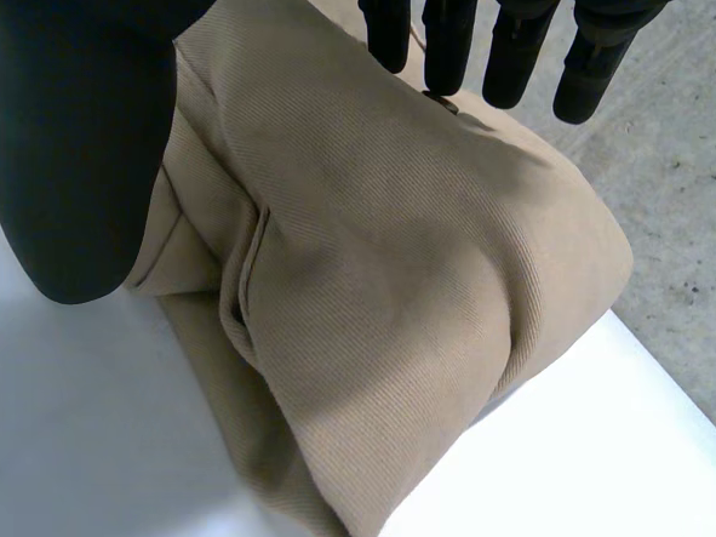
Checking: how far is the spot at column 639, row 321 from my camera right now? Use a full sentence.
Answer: In this image, the depth of the spot at column 639, row 321 is roughly 53.1 cm.
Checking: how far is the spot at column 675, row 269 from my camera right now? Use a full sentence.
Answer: In this image, the depth of the spot at column 675, row 269 is roughly 51.1 cm.
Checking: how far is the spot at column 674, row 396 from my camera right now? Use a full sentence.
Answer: In this image, the depth of the spot at column 674, row 396 is roughly 45.8 cm.
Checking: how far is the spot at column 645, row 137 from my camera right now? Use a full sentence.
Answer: In this image, the depth of the spot at column 645, row 137 is roughly 52.7 cm.
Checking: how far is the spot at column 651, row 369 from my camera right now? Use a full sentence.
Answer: In this image, the depth of the spot at column 651, row 369 is roughly 47.3 cm.
